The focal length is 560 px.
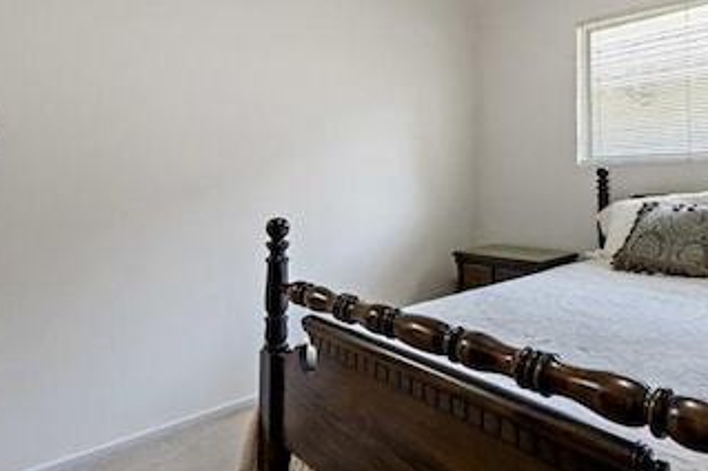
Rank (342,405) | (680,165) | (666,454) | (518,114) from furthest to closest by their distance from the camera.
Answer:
(518,114) > (680,165) > (342,405) > (666,454)

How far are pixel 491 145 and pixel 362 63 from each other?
1.09m

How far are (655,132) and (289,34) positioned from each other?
2.02 meters

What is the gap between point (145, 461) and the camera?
243 centimetres

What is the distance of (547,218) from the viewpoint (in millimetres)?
3331

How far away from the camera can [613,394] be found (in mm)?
727

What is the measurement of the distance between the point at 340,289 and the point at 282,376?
4.97 feet

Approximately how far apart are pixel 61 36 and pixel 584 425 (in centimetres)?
232

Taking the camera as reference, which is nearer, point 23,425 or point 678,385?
point 678,385

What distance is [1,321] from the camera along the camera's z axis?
7.38ft

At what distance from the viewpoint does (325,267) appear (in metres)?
3.08

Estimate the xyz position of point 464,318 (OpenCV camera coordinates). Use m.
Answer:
(0.36, 0.25, 1.70)

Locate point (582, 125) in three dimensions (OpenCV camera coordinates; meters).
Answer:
(1.38, -0.66, 3.12)

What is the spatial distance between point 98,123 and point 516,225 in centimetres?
241

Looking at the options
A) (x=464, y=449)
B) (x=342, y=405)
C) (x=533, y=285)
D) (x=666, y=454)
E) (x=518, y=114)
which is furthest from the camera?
(x=518, y=114)

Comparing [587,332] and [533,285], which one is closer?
[587,332]

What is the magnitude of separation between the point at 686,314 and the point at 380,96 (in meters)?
2.10

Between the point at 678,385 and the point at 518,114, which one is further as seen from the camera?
the point at 518,114

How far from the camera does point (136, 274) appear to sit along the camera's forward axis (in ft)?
8.25

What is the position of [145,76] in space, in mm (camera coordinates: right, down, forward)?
(-853, -687, 2466)

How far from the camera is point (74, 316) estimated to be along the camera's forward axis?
2.39 meters

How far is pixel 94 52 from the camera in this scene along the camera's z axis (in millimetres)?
2349

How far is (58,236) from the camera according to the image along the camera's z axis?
2.34m
